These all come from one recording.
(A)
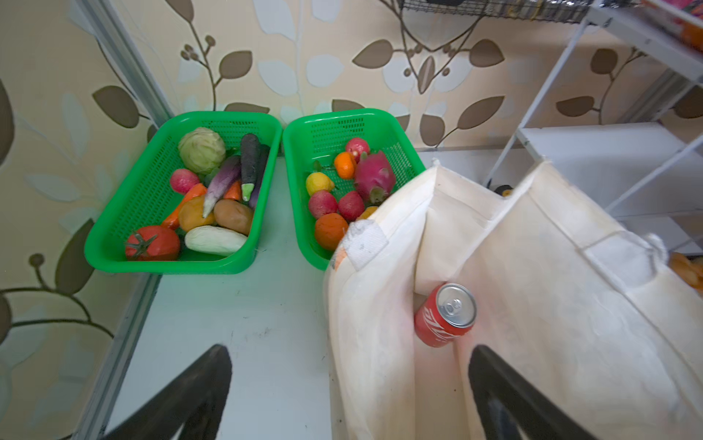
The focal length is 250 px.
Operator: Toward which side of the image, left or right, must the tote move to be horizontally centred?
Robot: left
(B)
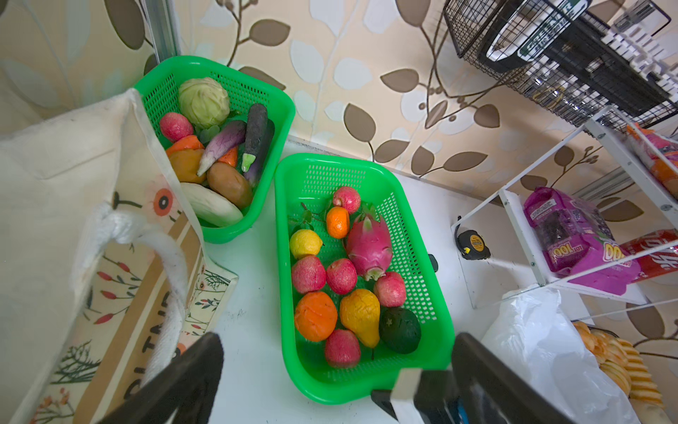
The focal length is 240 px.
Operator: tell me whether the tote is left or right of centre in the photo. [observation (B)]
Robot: left
